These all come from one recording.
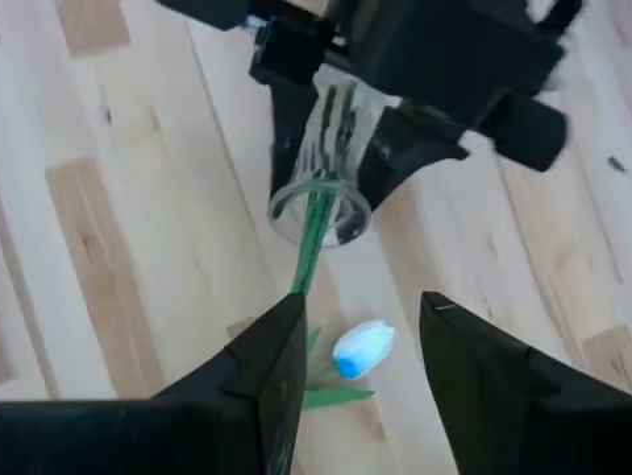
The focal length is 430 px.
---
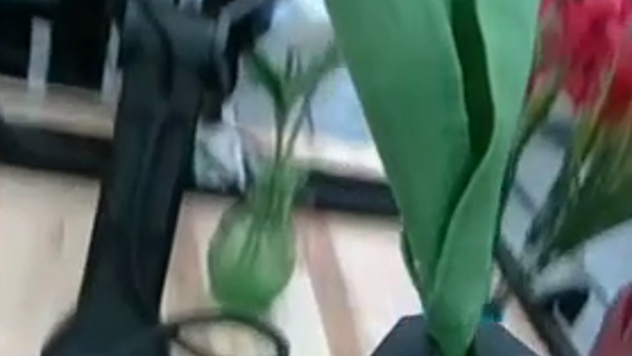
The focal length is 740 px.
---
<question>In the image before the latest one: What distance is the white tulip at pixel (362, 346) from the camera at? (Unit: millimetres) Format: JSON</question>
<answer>{"result_mm": 293}</answer>
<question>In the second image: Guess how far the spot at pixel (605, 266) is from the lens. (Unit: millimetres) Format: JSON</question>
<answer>{"result_mm": 2758}</answer>
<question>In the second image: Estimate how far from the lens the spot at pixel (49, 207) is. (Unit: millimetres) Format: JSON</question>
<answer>{"result_mm": 689}</answer>
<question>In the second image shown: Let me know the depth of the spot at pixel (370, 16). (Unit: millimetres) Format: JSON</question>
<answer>{"result_mm": 99}</answer>
